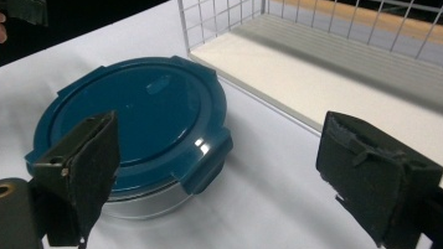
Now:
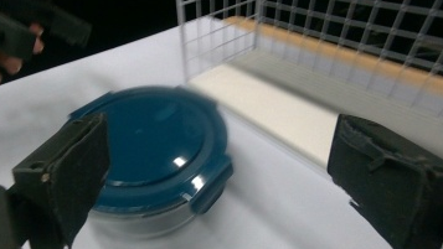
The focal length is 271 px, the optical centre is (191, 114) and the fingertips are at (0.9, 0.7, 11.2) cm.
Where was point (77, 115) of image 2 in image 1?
[65, 93]
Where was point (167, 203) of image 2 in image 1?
[157, 182]
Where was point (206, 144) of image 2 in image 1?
[203, 116]
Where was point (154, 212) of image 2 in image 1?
[144, 193]
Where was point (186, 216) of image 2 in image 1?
[182, 195]
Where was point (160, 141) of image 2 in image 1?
[152, 115]
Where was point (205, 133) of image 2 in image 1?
[201, 104]
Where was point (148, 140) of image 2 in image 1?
[139, 115]
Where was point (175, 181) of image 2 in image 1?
[167, 158]
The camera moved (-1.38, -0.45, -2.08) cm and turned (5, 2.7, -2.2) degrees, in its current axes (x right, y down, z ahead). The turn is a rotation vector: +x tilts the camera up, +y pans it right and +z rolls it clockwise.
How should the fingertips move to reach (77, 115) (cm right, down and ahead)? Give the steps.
In image 1: (65, 93)
Lens distortion: small
Without the rotation = (65, 93) rotated by (-5, -2.7, 2.2) degrees = (50, 111)
Shift in x = 50 - 77 = -27 px
Pixels from centre = 50 - 191 = -141 px
Depth = (focal length * move right - pixels from centre * move ahead) / shift = (271 * (-1.38) - (-141) * (-2.08)) / (-27) = (-373.98 - 293.28) / (-27) = -667.26 / (-27) = 24.7 cm
Right of the camera = (x - centre x) * depth / focal length = (77 - 191) * 24.7 / 271 = -10.4 cm
Down from the camera = (y - centre y) * depth / focal length = (115 - 114) * 24.7 / 271 = 0.1 cm
From the fingertips = (right, down, depth) - fingertips = (-10.4, 0.1, 24.7) - (0.9, 0.7, 11.2) = (-11.3, -0.6, 13.5) cm
Is that point where the fingertips would close? no
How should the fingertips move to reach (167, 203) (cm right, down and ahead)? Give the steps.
In image 1: (157, 182)
Lens distortion: small
Without the rotation = (157, 182) rotated by (-5, -2.7, 2.2) degrees = (140, 207)
Shift in x = 140 - 167 = -27 px
Pixels from centre = 140 - 191 = -51 px
Depth = (focal length * move right - pixels from centre * move ahead) / shift = (271 * (-1.38) - (-51) * (-2.08)) / (-27) = (-373.98 - 106.08) / (-27) = -480.06 / (-27) = 17.8 cm
Right of the camera = (x - centre x) * depth / focal length = (167 - 191) * 17.8 / 271 = -1.6 cm
Down from the camera = (y - centre y) * depth / focal length = (203 - 114) * 17.8 / 271 = 5.8 cm
From the fingertips = (right, down, depth) - fingertips = (-1.6, 5.8, 17.8) - (0.9, 0.7, 11.2) = (-2.5, 5.1, 6.6) cm
Is that point where the fingertips would close? no
